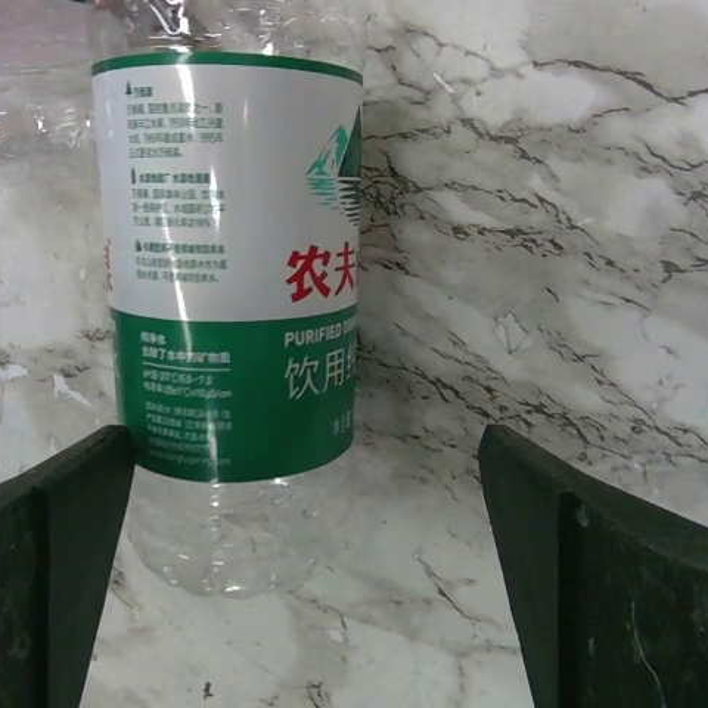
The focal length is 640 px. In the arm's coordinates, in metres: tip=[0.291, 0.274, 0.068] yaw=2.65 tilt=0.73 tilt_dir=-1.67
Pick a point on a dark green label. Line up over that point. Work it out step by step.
Dark green label: pixel (233, 390)
Going straight down, the gripper lands at: (302, 437)
Error right in the image ≈ -0.012 m
Error up in the image ≈ 0.013 m
Image right, in the arm's axes = (cos(yaw), sin(yaw)) = (cos(2.65), sin(2.65)) = (-0.882, 0.472)
Image up, in the arm's axes = (-sin(yaw), cos(yaw)) = (-0.472, -0.882)
Move = error right × image right + error up × image up = -0.012 × (-0.882, 0.472) + 0.013 × (-0.472, -0.882) = (0.004, -0.017) m
Goal = tip + move = (0.291, 0.274) + (0.004, -0.017) = (0.295, 0.257) m
Length of the move = √(0.004² + (-0.017)²) = 0.017 m
Lined up before the move (within 0.02 m)? 0.017 < 0.02, so yes
